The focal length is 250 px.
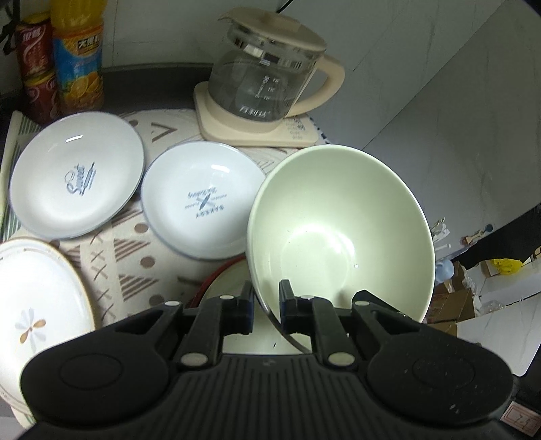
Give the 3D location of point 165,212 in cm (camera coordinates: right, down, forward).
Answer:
(-13.1, -1.8, 30.2)

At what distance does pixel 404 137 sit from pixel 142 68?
915 millimetres

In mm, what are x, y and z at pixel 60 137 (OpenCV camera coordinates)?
(-299, -129, 254)

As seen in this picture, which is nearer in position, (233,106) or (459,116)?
(233,106)

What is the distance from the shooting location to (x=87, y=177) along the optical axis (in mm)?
276

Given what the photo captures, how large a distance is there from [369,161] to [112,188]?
0.982 ft

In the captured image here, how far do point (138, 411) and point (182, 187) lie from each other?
31.5cm

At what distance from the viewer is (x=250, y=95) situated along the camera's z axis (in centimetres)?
31.9

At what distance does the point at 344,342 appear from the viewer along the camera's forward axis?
6.8 cm

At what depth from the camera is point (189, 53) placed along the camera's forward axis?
374mm

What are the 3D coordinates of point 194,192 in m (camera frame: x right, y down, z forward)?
(-0.099, -0.047, 0.330)

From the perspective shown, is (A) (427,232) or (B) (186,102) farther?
(B) (186,102)

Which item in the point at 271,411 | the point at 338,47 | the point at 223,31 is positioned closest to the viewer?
the point at 271,411

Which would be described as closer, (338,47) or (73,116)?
(73,116)

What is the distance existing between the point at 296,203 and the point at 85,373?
176mm

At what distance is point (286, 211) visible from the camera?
193mm

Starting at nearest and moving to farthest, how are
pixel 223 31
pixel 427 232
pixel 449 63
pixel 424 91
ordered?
pixel 427 232 → pixel 223 31 → pixel 449 63 → pixel 424 91

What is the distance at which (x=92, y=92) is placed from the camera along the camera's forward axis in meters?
0.278

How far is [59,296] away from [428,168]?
3.493 feet

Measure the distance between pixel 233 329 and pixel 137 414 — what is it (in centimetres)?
7.0

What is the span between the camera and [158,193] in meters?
0.299

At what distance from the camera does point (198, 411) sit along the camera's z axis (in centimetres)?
4.1

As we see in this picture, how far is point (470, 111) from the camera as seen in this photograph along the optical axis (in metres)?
0.586
